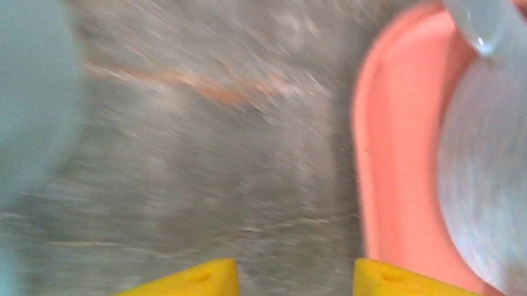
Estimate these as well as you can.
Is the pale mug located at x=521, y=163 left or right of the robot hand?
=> Right!
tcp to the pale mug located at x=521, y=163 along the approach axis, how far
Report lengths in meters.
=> Close to 0.005 meters.
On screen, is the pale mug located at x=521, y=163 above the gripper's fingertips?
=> Yes.
